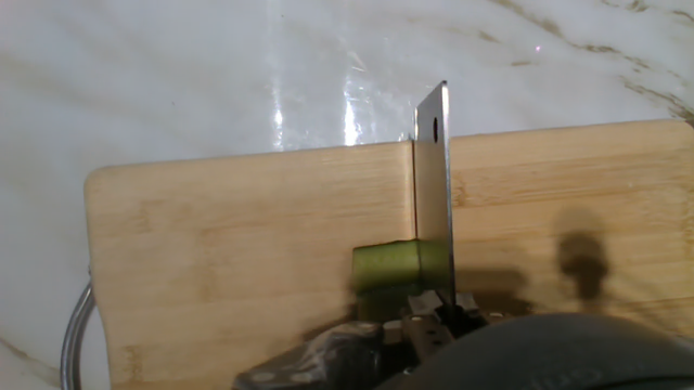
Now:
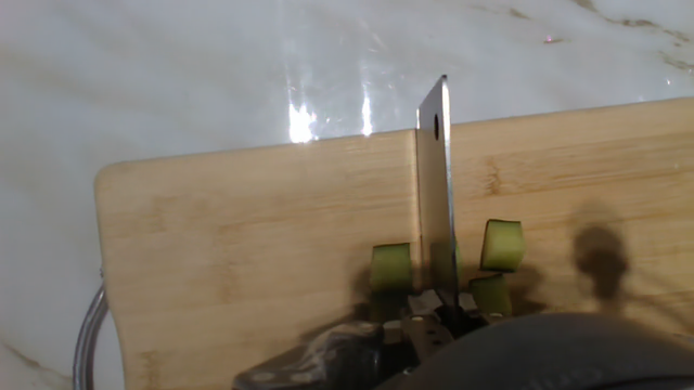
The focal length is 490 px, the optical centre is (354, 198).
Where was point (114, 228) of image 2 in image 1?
[103, 228]
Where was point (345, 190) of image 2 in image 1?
[322, 198]
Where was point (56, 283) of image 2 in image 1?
[46, 279]
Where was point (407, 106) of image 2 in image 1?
[383, 121]
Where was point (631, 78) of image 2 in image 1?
[593, 101]
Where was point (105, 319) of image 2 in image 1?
[92, 314]
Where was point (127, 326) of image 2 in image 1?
[112, 321]
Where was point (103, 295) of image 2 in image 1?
[90, 291]
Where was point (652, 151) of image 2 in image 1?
[608, 169]
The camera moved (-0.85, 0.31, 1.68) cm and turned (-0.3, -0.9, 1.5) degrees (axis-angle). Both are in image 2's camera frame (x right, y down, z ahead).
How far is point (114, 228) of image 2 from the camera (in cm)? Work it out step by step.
In image 1: (103, 228)
Lens distortion: small
With the camera's turn undone = (103, 228) rotated by (0.3, 0.9, -1.5) degrees = (114, 232)
Disparity in y = 232 − 228 = 4 px, too small to triangulate
Depth by eye ≈ 25.2 cm
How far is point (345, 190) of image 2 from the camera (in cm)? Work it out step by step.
In image 1: (322, 198)
Lens distortion: small
With the camera's turn undone = (322, 198) rotated by (0.3, 0.9, -1.5) degrees = (330, 196)
Disparity in x = 330 − 345 = -15 px
Pixels from centre = 330 − 354 = -24 px
Depth = (focal length × move right − pixels from centre × move ahead) ÷ disparity = (490 × (-0.85) − (-24) × 1.68) ÷ (-15) = (-416.5 − (-40.32)) ÷ (-15) = -376.18 ÷ (-15) = 25.1 cm
